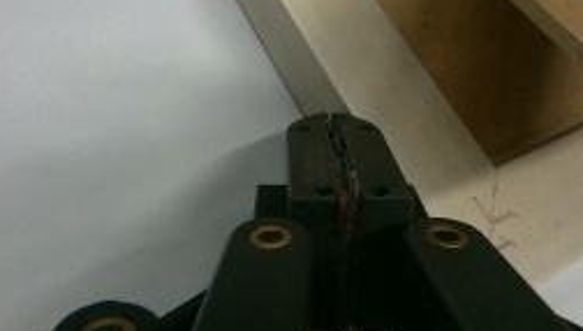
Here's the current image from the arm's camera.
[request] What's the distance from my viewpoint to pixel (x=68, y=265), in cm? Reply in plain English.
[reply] The estimated depth of pixel (x=68, y=265) from the camera is 10.2 centimeters.
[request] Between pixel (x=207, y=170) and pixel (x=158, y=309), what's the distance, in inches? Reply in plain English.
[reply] The vector from pixel (x=207, y=170) to pixel (x=158, y=309) has a length of 1.3 inches.
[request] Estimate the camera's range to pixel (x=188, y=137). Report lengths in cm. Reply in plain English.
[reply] In camera coordinates, pixel (x=188, y=137) has a depth of 11.8 centimeters.
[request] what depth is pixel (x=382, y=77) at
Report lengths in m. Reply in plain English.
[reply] From where the picture was taken, pixel (x=382, y=77) is about 0.114 meters away.
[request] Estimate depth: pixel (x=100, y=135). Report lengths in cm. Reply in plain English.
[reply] From the viewpoint of this photo, pixel (x=100, y=135) is 11.2 centimeters away.
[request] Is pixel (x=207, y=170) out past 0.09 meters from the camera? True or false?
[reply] true
